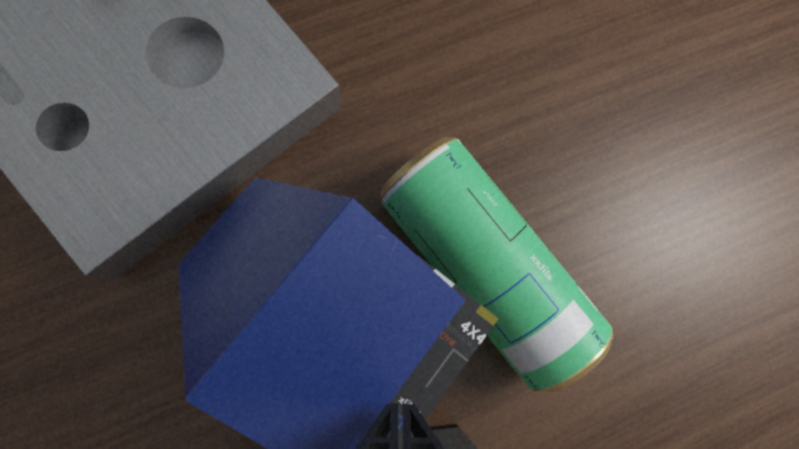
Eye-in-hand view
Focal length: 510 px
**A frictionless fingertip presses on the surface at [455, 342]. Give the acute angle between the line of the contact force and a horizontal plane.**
90 degrees

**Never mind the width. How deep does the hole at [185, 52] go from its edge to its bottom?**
15 mm

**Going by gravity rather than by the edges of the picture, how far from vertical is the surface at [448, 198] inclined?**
81 degrees

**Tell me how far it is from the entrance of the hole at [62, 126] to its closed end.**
23 mm

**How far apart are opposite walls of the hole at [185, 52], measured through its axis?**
40 mm

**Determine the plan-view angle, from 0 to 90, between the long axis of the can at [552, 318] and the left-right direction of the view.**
51 degrees

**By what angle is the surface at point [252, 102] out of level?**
0 degrees

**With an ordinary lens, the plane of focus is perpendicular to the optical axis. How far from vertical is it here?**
80 degrees

